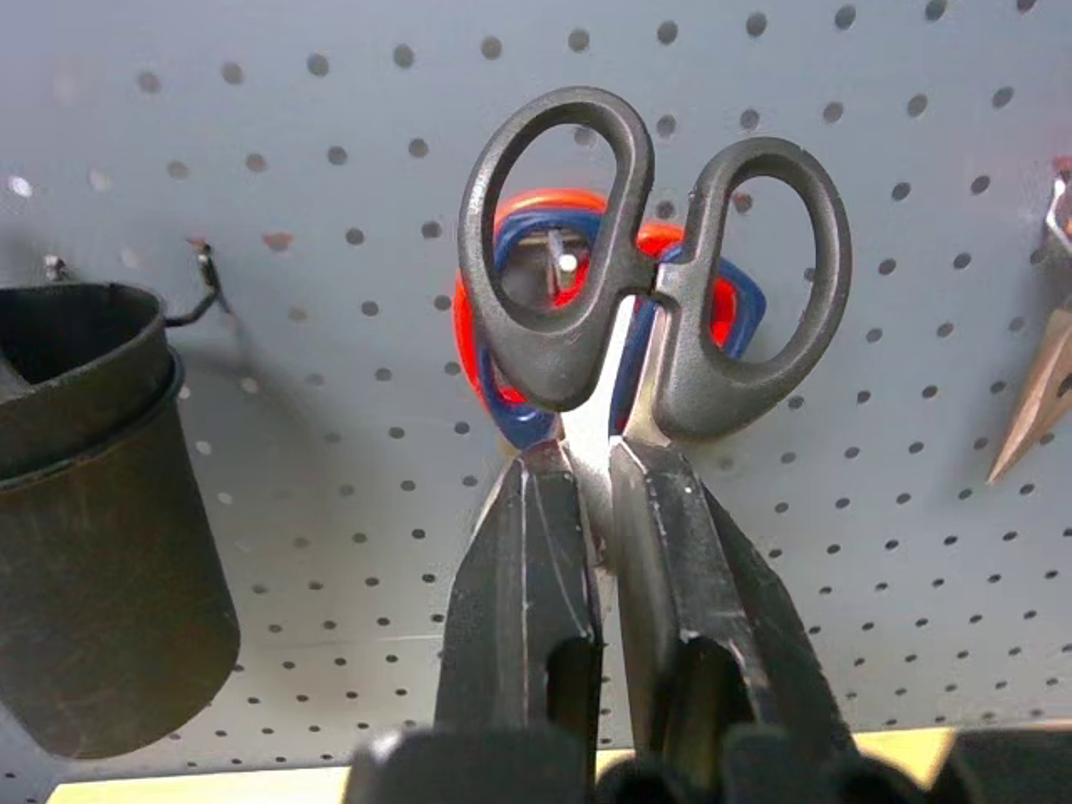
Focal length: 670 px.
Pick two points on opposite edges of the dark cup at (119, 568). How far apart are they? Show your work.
Physical size ≈ 13.3 cm
Edges: (119, 283), (119, 754)
Apparent size = 754 − 283 = 471 px
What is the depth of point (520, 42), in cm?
17.5
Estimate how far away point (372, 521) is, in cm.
25.9
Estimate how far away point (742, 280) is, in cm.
19.7
